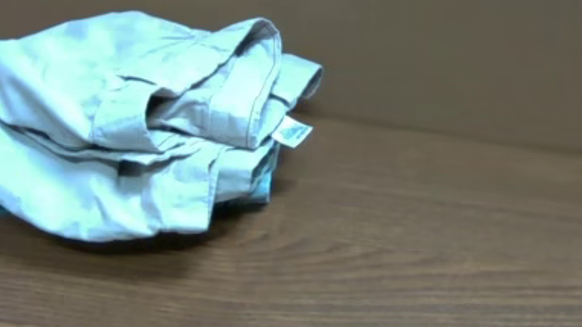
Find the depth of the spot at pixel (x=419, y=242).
around 409 mm
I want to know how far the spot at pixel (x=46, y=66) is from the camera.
around 399 mm
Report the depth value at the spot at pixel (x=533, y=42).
around 537 mm
